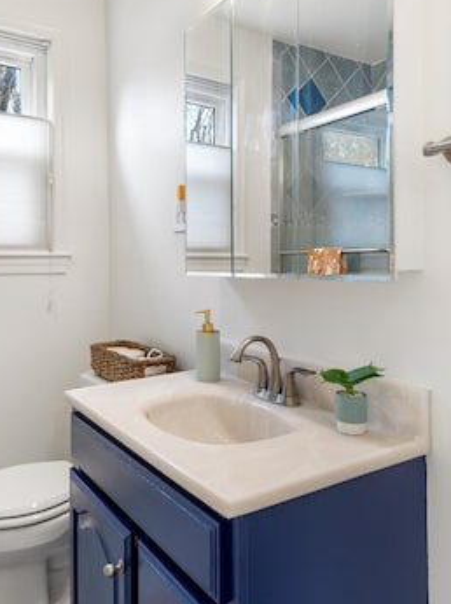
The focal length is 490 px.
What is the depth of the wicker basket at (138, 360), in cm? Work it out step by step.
Edges: (90, 364), (174, 355)
True size ≈ 30.8 cm
Size in pixels = √((174 - 90)² + (364 - 355)²) = 84 px
Distance = focal length · true size / size in pixels = 490 · 30.8 / 84 = 179.7 cm
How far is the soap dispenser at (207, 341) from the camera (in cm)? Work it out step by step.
Edges: (208, 309), (208, 382)
True size ≈ 22.0 cm
Size in pixels = 382 - 309 = 73 px
Distance = focal length · true size / size in pixels = 490 · 22.0 / 73 = 147.7 cm
